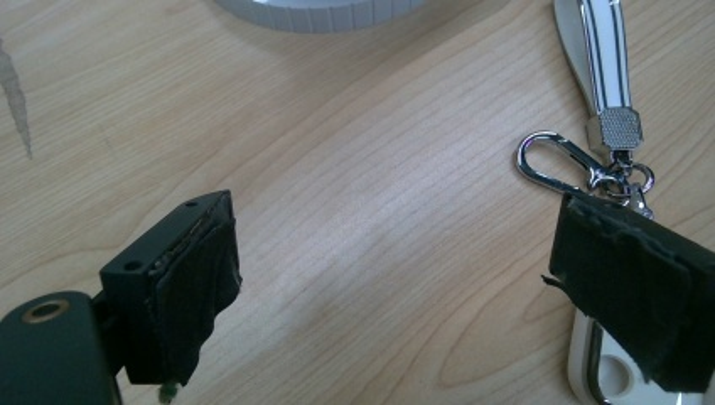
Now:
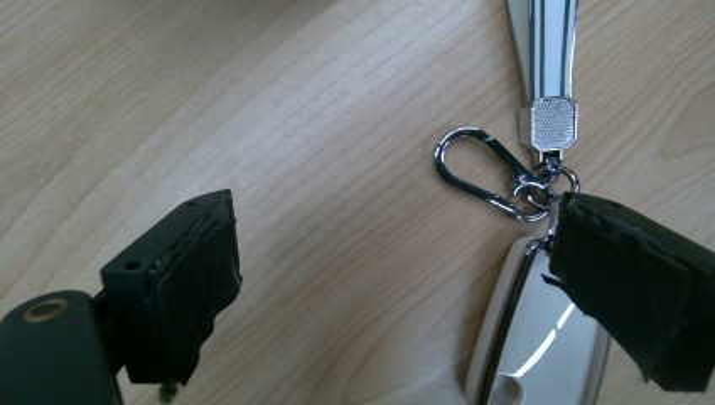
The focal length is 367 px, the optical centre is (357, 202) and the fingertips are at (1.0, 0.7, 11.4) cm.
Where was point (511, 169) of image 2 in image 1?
[587, 168]
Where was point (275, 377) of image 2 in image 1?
[369, 351]
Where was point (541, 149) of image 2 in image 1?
[612, 148]
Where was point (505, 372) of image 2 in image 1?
[609, 352]
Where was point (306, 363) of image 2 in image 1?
[401, 338]
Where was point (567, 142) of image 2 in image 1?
[635, 142]
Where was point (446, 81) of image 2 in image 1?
[520, 103]
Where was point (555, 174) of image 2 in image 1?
[629, 169]
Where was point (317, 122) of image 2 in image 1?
[415, 130]
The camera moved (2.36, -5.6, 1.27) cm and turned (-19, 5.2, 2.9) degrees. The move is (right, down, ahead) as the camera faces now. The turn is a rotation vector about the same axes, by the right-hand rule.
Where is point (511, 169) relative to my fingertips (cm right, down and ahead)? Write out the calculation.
Same point in image 1: (587, 168)
Lens distortion: small
Corrected for the turn = (587, 168) rotated by (19, -5.2, -2.9) degrees = (557, 30)
Parallax in y = 30 − 169 = -139 px
Pixels from centre = 30 − 202 = -172 px
Depth = (focal length × move down − pixels from centre × move ahead) ÷ parallax = (367 × (-5.6) − (-172) × 1.27) ÷ (-139) = (-2055.2 − (-218.44)) ÷ (-139) = -1836.76 ÷ (-139) = 13.2 cm
Right of the camera = (x − centre x) × depth ÷ focal length = (511 − 357) × 13.2 ÷ 367 = 5.5 cm
Down from the camera = (y − centre y) × depth ÷ focal length = (169 − 202) × 13.2 ÷ 367 = -1.2 cm
Offset = (right, down, depth) − fingertips = (5.5, -1.2, 13.2) − (1.0, 0.7, 11.4) = (4.5, -1.9, 1.8) cm
Would the fingertips close on that exact spot? no
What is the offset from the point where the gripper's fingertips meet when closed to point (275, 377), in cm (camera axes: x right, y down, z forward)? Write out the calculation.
Same point in image 1: (369, 351)
Lens distortion: small
Corrected for the turn = (369, 351) rotated by (19, -5.2, -2.9) degrees = (340, 222)
Parallax in y = 222 − 377 = -155 px
Pixels from centre = 222 − 202 = 20 px
Depth = (focal length × move down − pixels from centre × move ahead) ÷ parallax = (367 × (-5.6) − 20 × 1.27) ÷ (-155) = (-2055.2 − 25.4) ÷ (-155) = -2080.6 ÷ (-155) = 13.4 cm
Right of the camera = (x − centre x) × depth ÷ focal length = (275 − 357) × 13.4 ÷ 367 = -3.0 cm
Down from the camera = (y − centre y) × depth ÷ focal length = (377 − 202) × 13.4 ÷ 367 = 6.4 cm
Offset = (right, down, depth) − fingertips = (-3.0, 6.4, 13.4) − (1.0, 0.7, 11.4) = (-4.0, 5.7, 2.0) cm
Would the fingertips close on that exact spot? no
